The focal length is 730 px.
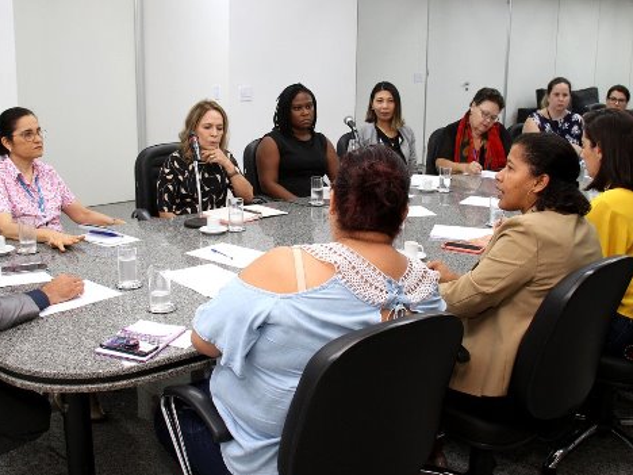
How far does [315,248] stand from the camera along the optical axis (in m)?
1.52

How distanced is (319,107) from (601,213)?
4447 mm

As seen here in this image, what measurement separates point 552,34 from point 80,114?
25.8 ft

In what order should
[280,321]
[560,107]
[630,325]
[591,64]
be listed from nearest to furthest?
[280,321]
[630,325]
[560,107]
[591,64]

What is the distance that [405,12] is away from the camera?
9.02 meters

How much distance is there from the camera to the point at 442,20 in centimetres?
954

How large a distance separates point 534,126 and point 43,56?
159 inches

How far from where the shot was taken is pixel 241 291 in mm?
1492

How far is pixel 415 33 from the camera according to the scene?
920cm

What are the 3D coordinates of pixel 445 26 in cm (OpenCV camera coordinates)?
(169, -276, 958)

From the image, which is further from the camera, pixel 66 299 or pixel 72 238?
pixel 72 238

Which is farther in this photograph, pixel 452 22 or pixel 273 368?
pixel 452 22

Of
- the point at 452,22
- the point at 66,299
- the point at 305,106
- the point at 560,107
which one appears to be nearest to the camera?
the point at 66,299

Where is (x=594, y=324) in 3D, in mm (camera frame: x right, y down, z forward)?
(752, 234, 2009)

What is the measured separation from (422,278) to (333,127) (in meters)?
5.32

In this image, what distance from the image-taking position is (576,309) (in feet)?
6.16

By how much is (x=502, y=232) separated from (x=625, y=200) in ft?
2.30

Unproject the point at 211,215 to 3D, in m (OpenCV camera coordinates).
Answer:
(-0.44, -0.09, 3.08)

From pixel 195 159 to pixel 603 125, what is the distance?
181 cm

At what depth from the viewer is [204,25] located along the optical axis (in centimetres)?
609

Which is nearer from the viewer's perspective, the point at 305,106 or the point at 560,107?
the point at 305,106

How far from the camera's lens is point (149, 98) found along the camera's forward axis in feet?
22.4

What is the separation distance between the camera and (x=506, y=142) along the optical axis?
503cm
